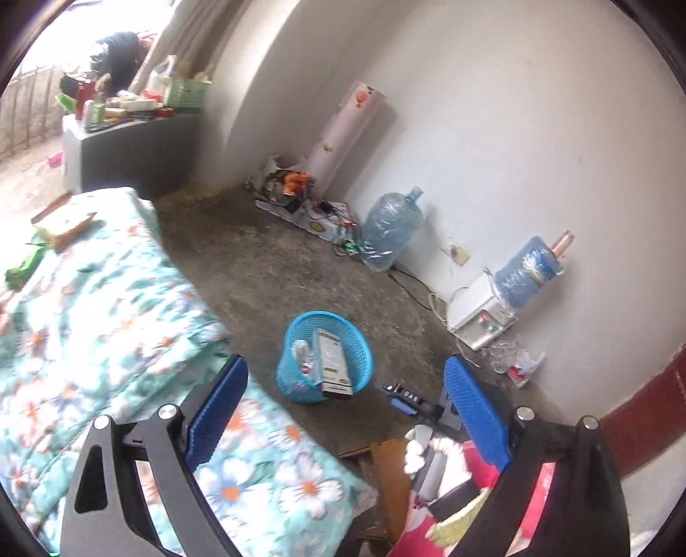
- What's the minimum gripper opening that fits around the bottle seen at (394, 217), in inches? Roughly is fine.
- About 10 inches
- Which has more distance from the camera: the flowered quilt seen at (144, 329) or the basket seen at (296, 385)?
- The basket
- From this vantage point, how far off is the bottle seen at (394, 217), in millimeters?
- About 1263 millimeters
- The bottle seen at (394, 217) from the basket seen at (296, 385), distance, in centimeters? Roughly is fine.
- About 94 centimeters
